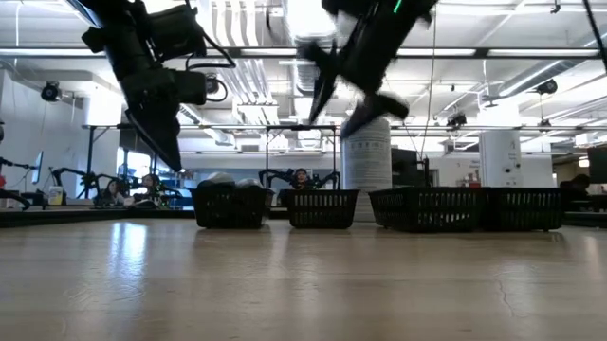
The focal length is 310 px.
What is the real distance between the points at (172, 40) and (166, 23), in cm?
2.3
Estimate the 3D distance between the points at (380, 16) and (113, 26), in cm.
36.0
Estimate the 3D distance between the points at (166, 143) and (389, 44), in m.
0.32
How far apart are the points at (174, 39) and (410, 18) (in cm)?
32.6
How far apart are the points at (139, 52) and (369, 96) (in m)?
0.33
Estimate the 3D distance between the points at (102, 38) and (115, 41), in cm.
2.2
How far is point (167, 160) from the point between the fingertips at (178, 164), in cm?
3.2
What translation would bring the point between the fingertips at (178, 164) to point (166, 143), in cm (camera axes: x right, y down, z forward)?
-0.3, -2.6, -3.3
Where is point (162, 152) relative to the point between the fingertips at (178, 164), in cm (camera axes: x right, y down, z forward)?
-3.2, -1.7, 2.2
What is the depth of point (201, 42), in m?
0.46
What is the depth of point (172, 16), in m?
0.44
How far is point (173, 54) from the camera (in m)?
0.45
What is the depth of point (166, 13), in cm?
45.1
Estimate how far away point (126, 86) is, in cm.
34.0
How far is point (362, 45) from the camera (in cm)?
42.4
